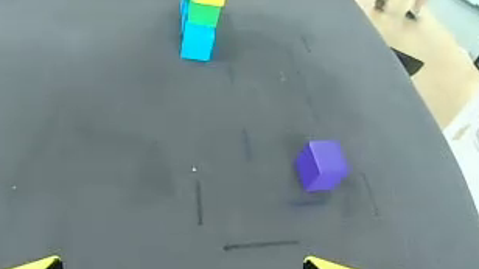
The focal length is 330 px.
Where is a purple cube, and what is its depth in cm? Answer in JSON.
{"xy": [321, 164], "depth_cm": 24.1}
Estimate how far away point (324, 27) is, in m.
0.431
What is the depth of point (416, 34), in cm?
237.0
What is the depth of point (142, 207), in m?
0.224
